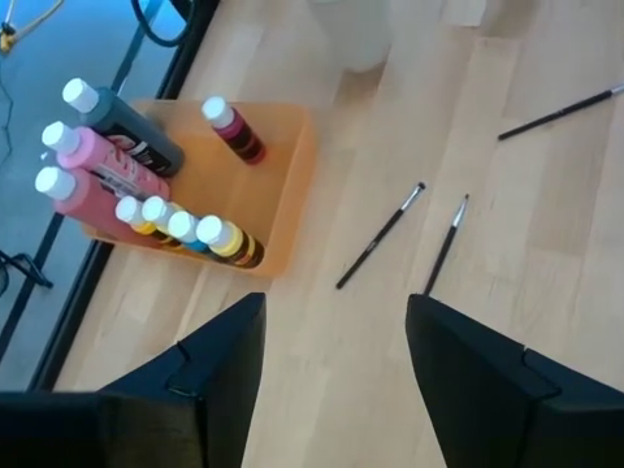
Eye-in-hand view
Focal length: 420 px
Guess how far pixel [8, 238] is from the lens. -> 191.4 centimetres from the camera.
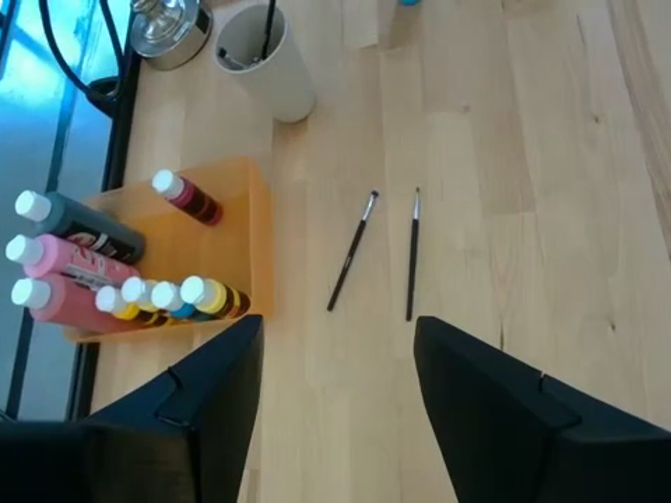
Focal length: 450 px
Guess how far pixel [284, 424] is from the lens. -> 45.8 centimetres from the camera.
